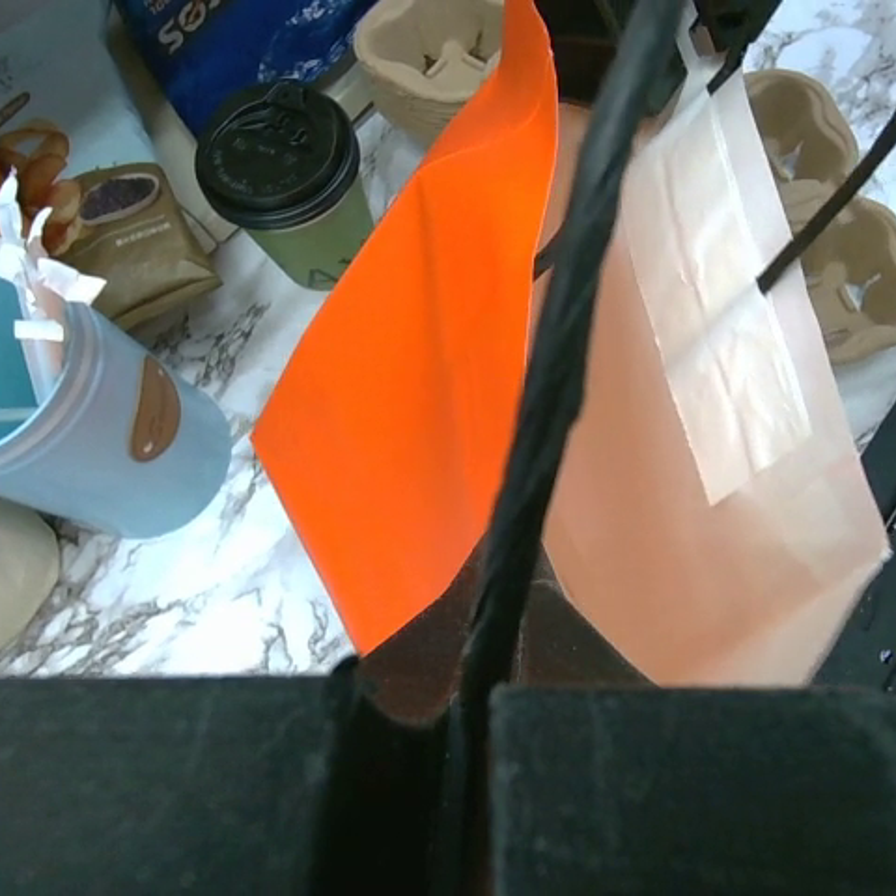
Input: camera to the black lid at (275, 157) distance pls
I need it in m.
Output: ~0.391 metres
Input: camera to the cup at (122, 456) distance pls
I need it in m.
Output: ~0.368 metres
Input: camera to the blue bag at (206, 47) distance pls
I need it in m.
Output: ~0.489 metres
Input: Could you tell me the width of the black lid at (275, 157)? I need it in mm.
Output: ~86 millimetres
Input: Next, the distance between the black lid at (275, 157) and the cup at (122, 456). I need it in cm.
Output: ~17.7 centimetres
